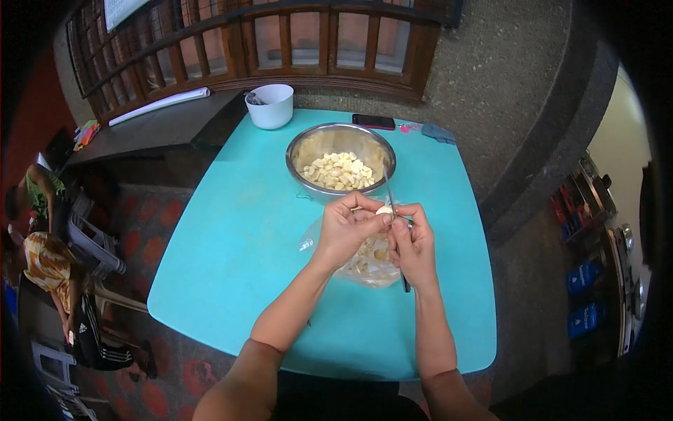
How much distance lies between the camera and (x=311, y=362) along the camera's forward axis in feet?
1.150

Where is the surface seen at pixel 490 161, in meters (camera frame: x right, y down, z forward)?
(0.829, -0.286, 0.852)

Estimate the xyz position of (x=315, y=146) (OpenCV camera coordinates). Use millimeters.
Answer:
(-34, -168, 500)

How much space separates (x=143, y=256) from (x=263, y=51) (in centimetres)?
161.2

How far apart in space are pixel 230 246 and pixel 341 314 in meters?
0.304

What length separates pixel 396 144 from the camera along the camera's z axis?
74.7cm

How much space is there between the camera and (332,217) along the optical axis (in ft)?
0.936

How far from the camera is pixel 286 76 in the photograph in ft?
2.316

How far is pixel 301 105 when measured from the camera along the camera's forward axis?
33.09 inches

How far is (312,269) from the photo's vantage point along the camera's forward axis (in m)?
0.282

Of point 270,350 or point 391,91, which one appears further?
point 391,91

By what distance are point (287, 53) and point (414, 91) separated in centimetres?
49.2

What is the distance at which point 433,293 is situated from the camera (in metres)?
0.270

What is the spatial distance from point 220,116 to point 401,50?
881 mm

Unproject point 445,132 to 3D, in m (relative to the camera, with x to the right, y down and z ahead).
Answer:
(0.464, -0.339, 0.727)

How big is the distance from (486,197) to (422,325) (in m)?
1.133

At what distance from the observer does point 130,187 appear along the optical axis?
4.905 feet

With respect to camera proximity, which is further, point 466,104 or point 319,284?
point 466,104

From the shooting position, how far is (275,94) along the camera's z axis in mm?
676

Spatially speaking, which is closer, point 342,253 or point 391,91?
point 342,253

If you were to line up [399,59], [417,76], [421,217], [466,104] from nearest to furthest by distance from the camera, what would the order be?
[421,217] < [417,76] < [466,104] < [399,59]

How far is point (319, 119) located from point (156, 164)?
1.297 metres

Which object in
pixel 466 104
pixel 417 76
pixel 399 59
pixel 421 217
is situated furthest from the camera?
pixel 399 59
